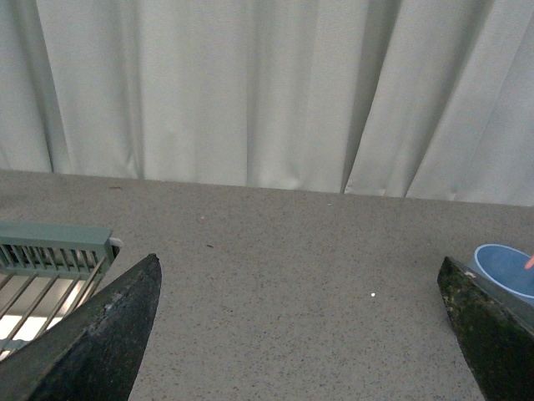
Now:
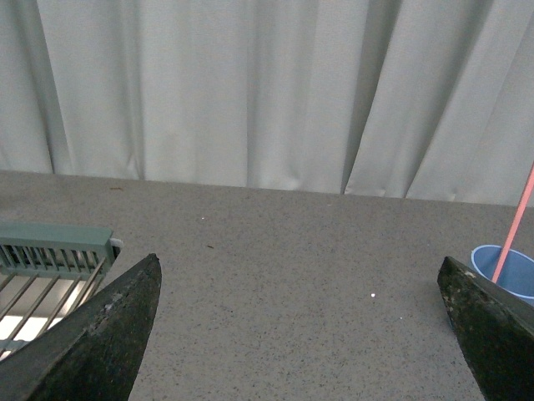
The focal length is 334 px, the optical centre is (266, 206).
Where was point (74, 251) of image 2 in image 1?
[73, 251]
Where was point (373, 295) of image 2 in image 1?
[373, 294]
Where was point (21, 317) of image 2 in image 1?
[20, 317]
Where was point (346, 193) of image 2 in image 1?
[346, 192]
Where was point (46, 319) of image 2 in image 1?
[45, 319]
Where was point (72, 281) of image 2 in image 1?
[71, 281]
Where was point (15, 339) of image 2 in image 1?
[14, 339]
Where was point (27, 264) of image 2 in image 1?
[26, 263]
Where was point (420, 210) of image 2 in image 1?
[420, 210]
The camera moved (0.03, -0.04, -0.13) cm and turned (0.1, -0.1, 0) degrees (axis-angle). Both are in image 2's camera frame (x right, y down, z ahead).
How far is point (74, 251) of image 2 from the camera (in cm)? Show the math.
Match in image 1: (73, 251)
Lens distortion: small
Corrected for the turn = (73, 251) rotated by (-0.1, 0.1, 0) degrees = (74, 252)
Shift in y = 252 - 251 = 1 px, too small to triangulate
Estimated depth ~ 50.0 cm
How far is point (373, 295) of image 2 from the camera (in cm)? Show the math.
Match in image 1: (373, 294)
Lens distortion: small
Corrected for the turn = (373, 294) rotated by (-0.1, 0.1, 0) degrees = (374, 295)
Shift in x = 374 - 373 = 1 px, too small to triangulate
Estimated depth ~ 45.7 cm
